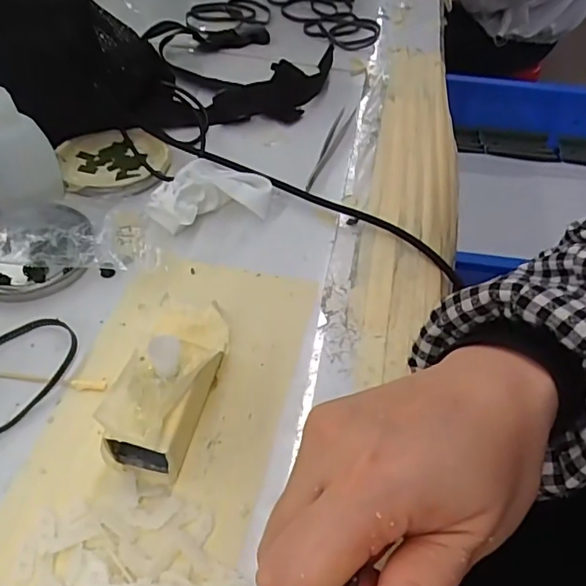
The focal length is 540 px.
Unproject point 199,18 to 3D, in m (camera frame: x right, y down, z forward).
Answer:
(-0.104, -0.304, 0.597)

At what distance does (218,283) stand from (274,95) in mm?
208

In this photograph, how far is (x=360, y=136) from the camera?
0.453 metres

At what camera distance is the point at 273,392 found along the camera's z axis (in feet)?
0.939

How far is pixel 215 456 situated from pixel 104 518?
0.055 metres

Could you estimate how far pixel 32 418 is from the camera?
26.6 cm

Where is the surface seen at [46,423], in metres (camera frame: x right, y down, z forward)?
(-0.121, 0.064, 0.265)

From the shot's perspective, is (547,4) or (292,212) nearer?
(292,212)

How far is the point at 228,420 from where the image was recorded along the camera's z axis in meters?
0.273

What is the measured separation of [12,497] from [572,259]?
0.994 ft

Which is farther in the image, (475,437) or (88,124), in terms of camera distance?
(88,124)

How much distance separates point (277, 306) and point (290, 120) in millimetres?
211

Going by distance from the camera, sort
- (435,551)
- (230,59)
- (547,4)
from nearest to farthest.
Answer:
(435,551) → (230,59) → (547,4)

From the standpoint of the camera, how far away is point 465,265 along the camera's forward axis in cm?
51.6

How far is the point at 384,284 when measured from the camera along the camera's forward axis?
13.43 inches

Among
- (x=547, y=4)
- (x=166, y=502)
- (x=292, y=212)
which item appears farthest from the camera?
(x=547, y=4)

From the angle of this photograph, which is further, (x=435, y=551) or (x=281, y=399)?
(x=281, y=399)

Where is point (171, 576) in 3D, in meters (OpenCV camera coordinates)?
(-0.049, 0.116, 0.220)

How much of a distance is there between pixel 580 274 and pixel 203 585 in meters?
0.242

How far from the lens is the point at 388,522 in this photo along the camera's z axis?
15.6 cm

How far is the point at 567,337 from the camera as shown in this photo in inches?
8.29

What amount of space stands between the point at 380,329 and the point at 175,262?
134mm

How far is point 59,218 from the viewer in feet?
1.164
